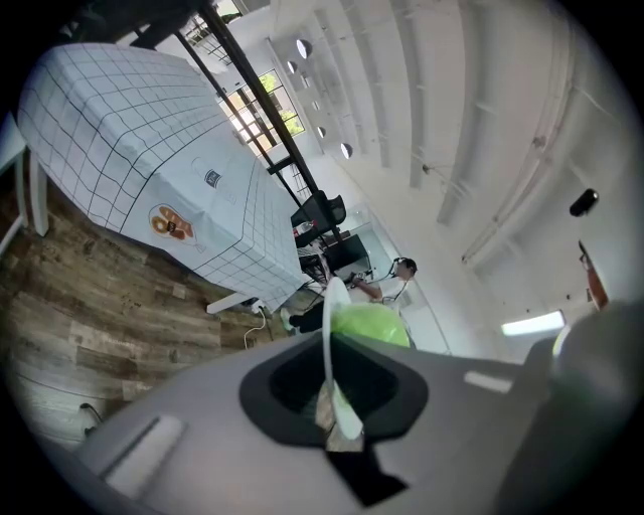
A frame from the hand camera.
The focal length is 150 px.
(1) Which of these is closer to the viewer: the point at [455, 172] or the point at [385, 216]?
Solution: The point at [455, 172]
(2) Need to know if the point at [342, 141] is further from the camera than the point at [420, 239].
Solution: Yes
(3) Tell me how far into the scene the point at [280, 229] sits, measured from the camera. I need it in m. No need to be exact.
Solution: 0.8 meters
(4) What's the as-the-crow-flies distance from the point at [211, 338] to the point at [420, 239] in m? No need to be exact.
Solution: 4.2 meters
